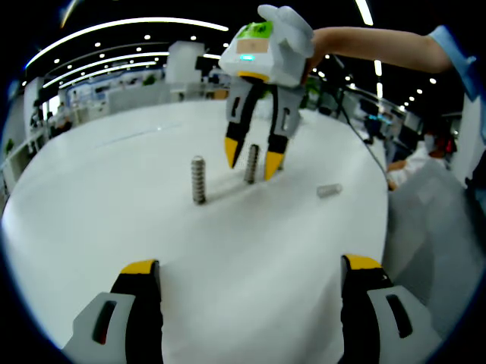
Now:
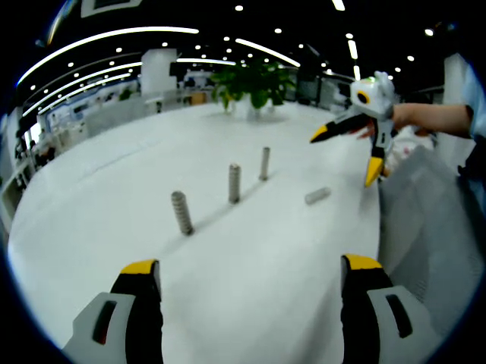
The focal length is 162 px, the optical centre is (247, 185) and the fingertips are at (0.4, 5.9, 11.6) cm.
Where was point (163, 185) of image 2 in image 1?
[181, 160]
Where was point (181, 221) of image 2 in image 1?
[195, 188]
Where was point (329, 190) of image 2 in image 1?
[340, 188]
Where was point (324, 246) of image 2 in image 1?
[332, 237]
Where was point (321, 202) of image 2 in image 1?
[332, 197]
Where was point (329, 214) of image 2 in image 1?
[339, 210]
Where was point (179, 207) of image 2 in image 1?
[198, 172]
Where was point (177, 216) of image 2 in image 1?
[193, 181]
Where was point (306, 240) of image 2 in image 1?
[315, 231]
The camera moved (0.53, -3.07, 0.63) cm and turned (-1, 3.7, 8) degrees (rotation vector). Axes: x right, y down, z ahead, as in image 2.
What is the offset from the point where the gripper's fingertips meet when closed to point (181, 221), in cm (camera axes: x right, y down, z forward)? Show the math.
In image 1: (195, 188)
Lens distortion: too large to triangulate
Depth by eye ≈ 16.4 cm
Right of the camera ≈ -7.3 cm
Down from the camera ≈ 4.0 cm
Offset = (right, down, depth) − fingertips = (-7.3, 4.0, 16.4) − (0.4, 5.9, 11.6) = (-7.7, -1.9, 4.8) cm
Between the fingers? no
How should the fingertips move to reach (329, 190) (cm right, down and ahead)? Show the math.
In image 1: (340, 188)
Lens distortion: too large to triangulate
Depth by eye ≈ 25.2 cm
Right of the camera ≈ 13.9 cm
Down from the camera ≈ 0.8 cm
Offset = (right, down, depth) − fingertips = (13.9, 0.8, 25.2) − (0.4, 5.9, 11.6) = (13.5, -5.1, 13.6) cm
Between the fingers? no
